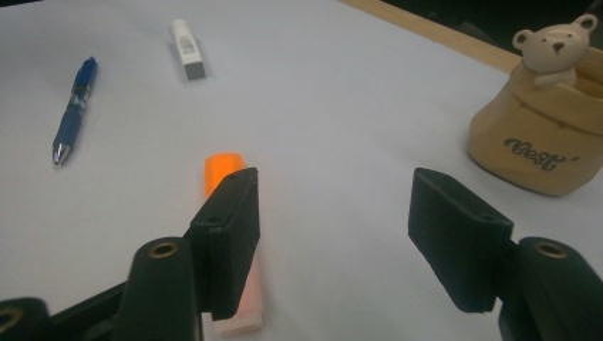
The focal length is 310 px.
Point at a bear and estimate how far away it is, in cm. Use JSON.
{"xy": [553, 47], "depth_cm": 16.3}
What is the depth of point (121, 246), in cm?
18.3
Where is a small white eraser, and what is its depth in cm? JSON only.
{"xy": [182, 37], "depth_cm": 31.5}
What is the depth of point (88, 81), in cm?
28.4
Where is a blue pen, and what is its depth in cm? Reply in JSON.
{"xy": [63, 142], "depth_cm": 22.8}
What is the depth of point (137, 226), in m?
0.193
